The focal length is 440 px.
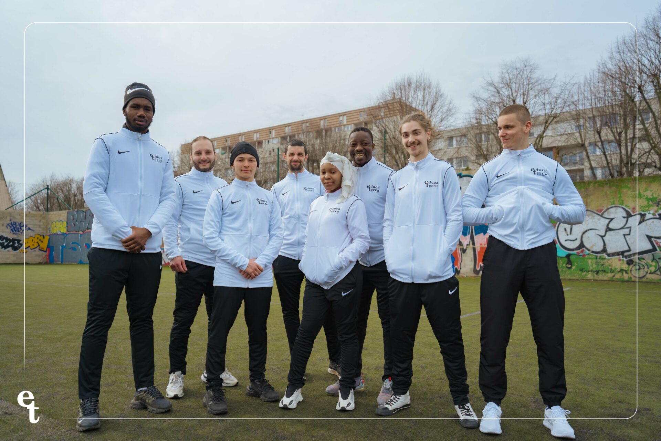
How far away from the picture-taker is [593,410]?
131 inches

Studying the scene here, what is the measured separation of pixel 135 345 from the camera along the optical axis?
11.2ft

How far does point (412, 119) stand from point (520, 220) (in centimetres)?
112

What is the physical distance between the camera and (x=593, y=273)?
13297 millimetres

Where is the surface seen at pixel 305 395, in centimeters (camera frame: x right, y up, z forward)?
(-21, -147, 370)

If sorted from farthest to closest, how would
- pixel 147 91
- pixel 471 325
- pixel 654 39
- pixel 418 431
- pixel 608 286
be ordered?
pixel 654 39 > pixel 608 286 > pixel 471 325 > pixel 147 91 > pixel 418 431

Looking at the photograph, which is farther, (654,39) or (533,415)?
(654,39)

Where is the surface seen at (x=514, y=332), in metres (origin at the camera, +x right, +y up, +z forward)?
(2.55, -1.55, 6.09)

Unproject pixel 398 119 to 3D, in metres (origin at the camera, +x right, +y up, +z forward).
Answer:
(3.19, 4.73, 20.64)

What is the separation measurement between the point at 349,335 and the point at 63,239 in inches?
1112

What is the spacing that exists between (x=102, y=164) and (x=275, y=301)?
20.9 ft

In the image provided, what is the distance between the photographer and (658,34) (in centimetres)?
1421

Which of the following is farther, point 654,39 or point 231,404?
point 654,39

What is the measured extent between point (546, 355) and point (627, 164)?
73.2 feet

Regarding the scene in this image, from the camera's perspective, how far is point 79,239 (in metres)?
26.0

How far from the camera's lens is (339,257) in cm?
338

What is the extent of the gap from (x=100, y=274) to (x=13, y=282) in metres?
13.5

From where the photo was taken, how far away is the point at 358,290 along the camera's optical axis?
11.6 feet

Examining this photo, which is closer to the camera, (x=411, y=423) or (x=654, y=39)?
(x=411, y=423)

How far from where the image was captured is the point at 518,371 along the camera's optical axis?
14.2 feet

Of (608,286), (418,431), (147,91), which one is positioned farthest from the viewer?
(608,286)

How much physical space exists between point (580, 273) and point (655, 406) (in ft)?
37.3

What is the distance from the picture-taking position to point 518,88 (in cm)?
1878
